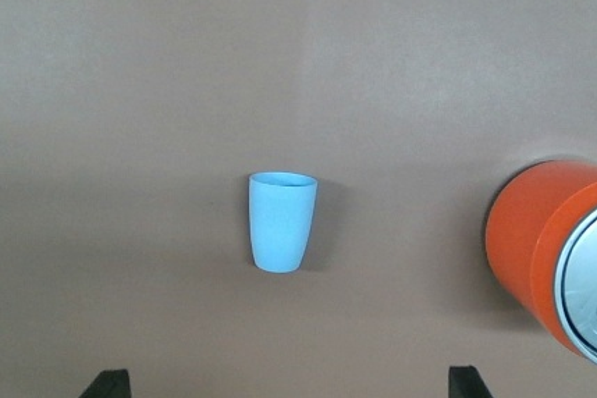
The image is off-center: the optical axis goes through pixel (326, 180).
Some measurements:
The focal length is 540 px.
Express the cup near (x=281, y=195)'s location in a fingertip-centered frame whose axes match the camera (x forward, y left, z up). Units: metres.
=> 0.425, 0.038, 0.043
